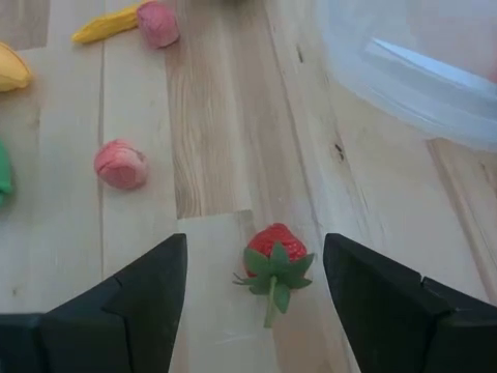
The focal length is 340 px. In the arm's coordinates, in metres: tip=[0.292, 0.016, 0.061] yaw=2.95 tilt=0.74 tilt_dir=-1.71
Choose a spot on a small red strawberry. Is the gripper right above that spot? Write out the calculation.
Small red strawberry: at (278, 254)
Spot straight below the gripper: (253, 269)
Error right in the image ≈ 0.011 m
Error up in the image ≈ 0.006 m
Image right, in the arm's axes = (cos(yaw), sin(yaw)) = (cos(2.95), sin(2.95)) = (-0.982, 0.190)
Image up, in the arm's axes = (-sin(yaw), cos(yaw)) = (-0.190, -0.982)
Move = error right × image right + error up × image up = 0.011 × (-0.982, 0.190) + 0.006 × (-0.190, -0.982) = (-0.012, -0.004) m
Goal = tip + move = (0.292, 0.016) + (-0.012, -0.004) = (0.280, 0.012) m
Distance to move = √((-0.012)² + (-0.004)²) = 0.013 m
Lined up (within 0.02 m)? 0.013 < 0.02, so yes
